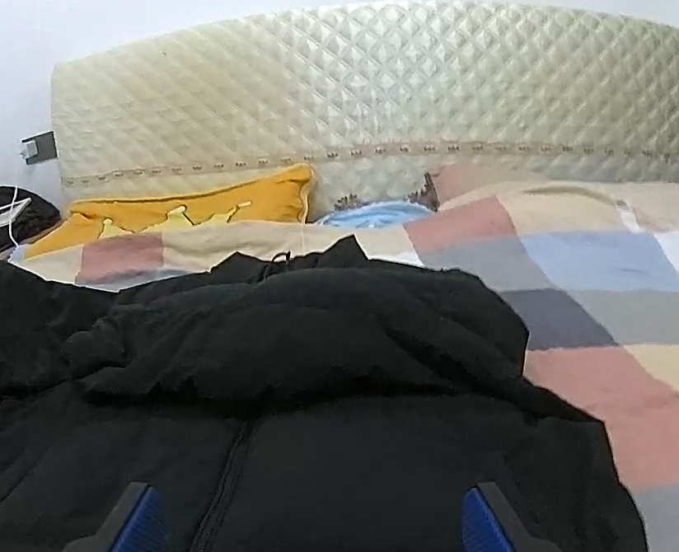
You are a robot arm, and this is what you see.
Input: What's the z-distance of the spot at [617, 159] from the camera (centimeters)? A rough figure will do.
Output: 107 centimeters.
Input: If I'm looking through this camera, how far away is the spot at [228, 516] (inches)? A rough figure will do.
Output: 11 inches.
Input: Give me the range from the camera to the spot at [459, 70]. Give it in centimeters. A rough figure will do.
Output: 107 centimeters.
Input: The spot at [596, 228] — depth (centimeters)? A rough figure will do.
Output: 81 centimeters.
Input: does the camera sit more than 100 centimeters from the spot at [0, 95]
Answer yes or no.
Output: Yes.
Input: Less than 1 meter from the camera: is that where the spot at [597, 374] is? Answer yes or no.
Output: Yes.
